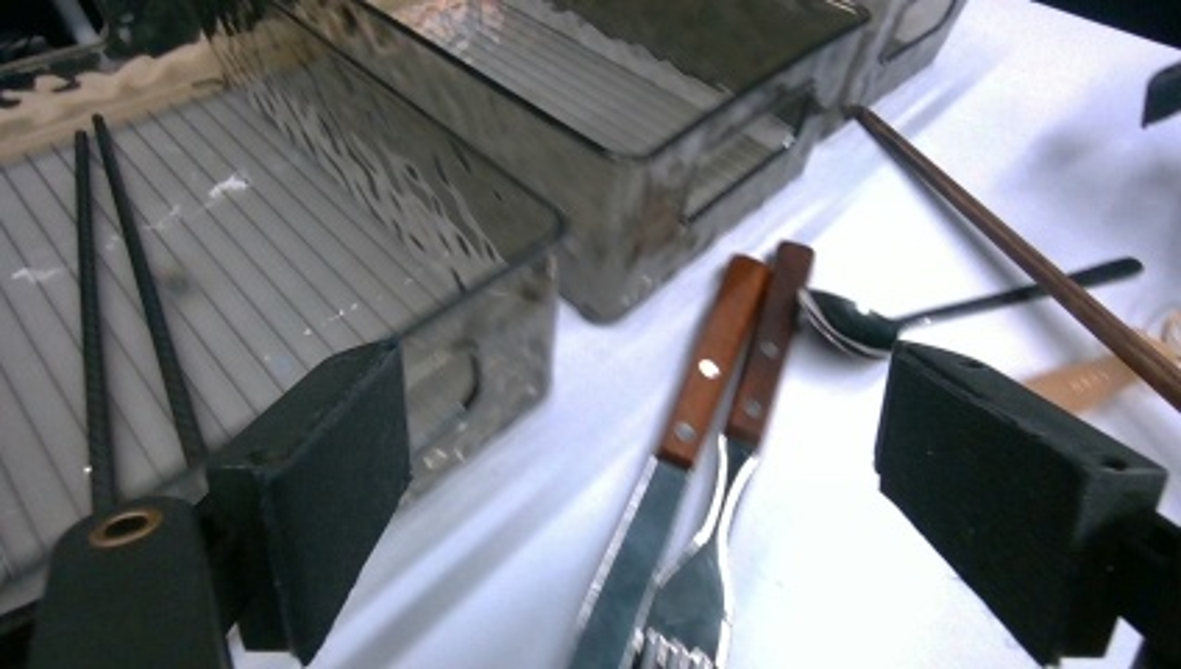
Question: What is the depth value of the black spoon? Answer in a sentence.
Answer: The z-distance from the camera to the black spoon is 230 millimetres.

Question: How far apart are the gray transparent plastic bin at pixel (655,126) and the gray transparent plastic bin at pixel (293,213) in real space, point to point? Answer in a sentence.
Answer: The gray transparent plastic bin at pixel (293,213) lies at a distance from the gray transparent plastic bin at pixel (655,126) of about 178 millimetres.

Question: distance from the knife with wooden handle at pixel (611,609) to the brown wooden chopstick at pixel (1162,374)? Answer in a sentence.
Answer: The real-world distance between the knife with wooden handle at pixel (611,609) and the brown wooden chopstick at pixel (1162,374) is approximately 209 millimetres.

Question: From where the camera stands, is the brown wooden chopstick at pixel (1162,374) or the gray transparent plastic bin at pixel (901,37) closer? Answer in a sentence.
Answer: Of the brown wooden chopstick at pixel (1162,374) and the gray transparent plastic bin at pixel (901,37), nearest the camera position is the brown wooden chopstick.

